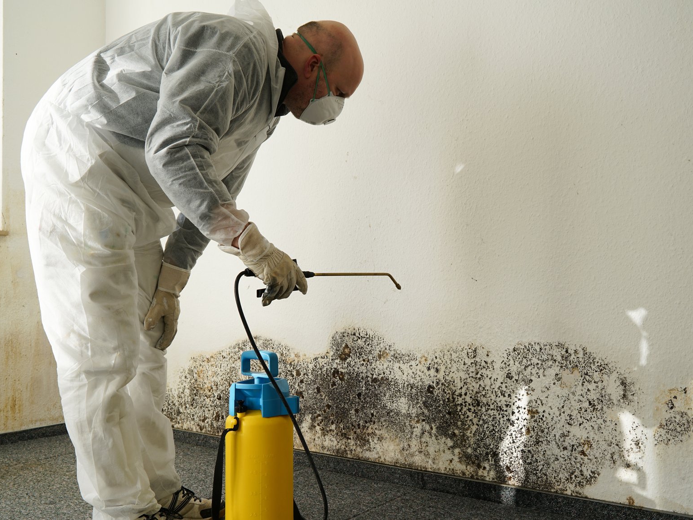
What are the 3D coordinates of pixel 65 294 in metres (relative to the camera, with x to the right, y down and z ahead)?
(-0.61, 0.07, 1.23)

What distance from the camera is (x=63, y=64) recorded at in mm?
2568

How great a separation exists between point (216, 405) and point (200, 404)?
0.09 meters

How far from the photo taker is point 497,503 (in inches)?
65.7

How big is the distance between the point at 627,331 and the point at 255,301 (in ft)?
4.33

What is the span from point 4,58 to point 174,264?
1501mm

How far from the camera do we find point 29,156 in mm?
1297

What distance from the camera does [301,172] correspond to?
212 centimetres

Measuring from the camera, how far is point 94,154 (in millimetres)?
1244

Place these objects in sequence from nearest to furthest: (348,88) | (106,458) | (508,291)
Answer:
(106,458) → (348,88) → (508,291)

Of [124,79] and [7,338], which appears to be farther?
[7,338]

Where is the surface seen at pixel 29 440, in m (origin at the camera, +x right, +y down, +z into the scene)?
(-1.33, 0.76, 2.38)

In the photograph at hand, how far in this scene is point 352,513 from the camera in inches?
62.2

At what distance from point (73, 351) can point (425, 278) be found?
1060 millimetres

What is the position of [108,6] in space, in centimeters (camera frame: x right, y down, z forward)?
(-115, -123, 275)

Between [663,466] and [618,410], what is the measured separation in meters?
0.17

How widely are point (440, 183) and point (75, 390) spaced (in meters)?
1.19

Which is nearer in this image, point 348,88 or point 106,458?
point 106,458

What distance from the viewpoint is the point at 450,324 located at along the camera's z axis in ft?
5.87

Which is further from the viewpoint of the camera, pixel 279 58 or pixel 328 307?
pixel 328 307

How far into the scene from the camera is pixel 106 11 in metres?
2.76

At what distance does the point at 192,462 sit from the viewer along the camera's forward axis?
208 cm

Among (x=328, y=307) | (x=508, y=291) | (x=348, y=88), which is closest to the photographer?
(x=348, y=88)
